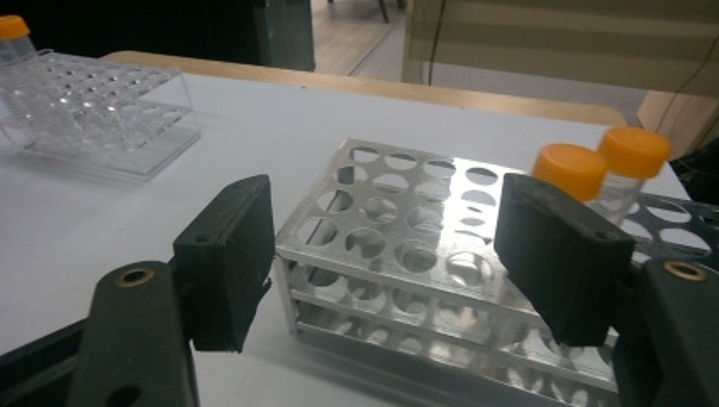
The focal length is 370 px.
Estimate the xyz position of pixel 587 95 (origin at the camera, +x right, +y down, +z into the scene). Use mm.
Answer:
(1284, -605, 2059)

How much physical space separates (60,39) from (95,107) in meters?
1.15

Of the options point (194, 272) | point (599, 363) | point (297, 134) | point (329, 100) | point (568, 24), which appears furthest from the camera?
point (568, 24)

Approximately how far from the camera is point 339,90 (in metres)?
0.52

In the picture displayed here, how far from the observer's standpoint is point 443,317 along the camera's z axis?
172 mm

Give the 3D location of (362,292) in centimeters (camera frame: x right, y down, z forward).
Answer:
(0.1, 4.4, 18.2)

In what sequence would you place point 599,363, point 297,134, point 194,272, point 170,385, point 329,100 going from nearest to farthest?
point 170,385
point 194,272
point 599,363
point 297,134
point 329,100

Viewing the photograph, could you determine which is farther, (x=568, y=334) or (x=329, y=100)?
(x=329, y=100)

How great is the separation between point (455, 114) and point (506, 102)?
0.12 meters

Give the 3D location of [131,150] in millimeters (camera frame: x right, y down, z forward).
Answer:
(-191, -45, 308)

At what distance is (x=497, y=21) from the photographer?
1.35m

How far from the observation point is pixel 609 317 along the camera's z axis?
73 mm

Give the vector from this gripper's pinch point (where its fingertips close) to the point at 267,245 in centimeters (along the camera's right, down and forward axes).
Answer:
(-3.3, 0.4, -1.7)

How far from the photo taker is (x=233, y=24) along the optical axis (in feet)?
4.64

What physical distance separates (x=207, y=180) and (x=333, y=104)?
18.2cm

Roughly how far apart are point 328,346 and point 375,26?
10.985ft

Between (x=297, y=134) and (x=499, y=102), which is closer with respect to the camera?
(x=297, y=134)

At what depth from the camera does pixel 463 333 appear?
0.544ft

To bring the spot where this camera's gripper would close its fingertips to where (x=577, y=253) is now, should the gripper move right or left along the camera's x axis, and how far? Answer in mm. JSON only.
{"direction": "right", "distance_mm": 34}

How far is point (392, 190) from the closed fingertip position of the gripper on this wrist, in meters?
0.09

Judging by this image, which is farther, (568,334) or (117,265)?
(117,265)

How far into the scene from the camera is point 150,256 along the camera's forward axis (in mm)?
258

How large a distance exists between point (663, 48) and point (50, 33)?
1.94 meters

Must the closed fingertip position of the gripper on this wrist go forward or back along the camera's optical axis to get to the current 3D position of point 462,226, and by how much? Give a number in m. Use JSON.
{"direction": "forward", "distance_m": 0.064}

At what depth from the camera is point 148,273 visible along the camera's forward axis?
0.226ft

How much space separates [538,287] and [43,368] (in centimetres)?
9.7

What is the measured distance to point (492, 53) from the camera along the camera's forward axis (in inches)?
56.32
